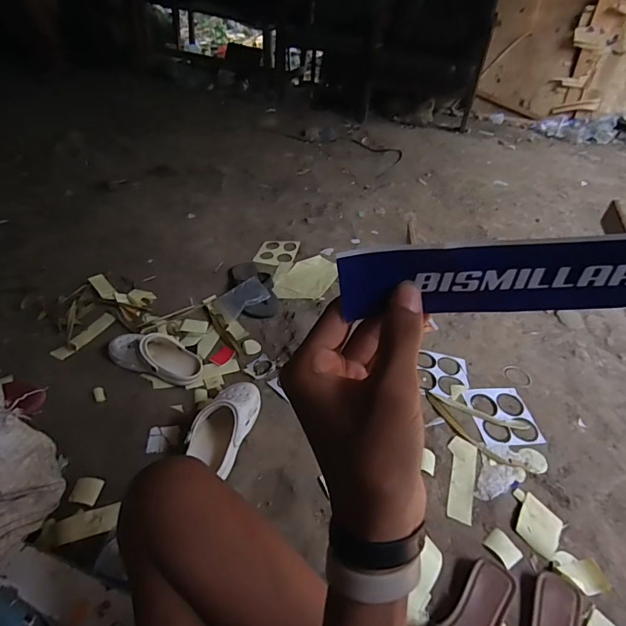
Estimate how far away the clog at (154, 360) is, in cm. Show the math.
Edges: (108, 343), (201, 375)
True size: about 23.4 cm
Size in pixels = sqrt((201 - 108)^2 + (375 - 343)^2) = 98 px
Focal length: about 430 px
Distance from the camera = focal length * true size / size in pixels = 430 * 23.4 / 98 = 102.7 cm
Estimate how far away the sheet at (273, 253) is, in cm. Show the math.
Edges: (255, 255), (297, 255)
True size: about 14.2 cm
Size in pixels = 297 - 255 = 42 px
Distance from the camera = focal length * true size / size in pixels = 430 * 14.2 / 42 = 145.4 cm
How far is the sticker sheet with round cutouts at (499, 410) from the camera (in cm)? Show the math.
Edges: (462, 393), (545, 443)
True size: about 20.7 cm
Size in pixels = sqrt((545 - 462)^2 + (443 - 393)^2) = 97 px
Distance from the camera = focal length * true size / size in pixels = 430 * 20.7 / 97 = 91.8 cm
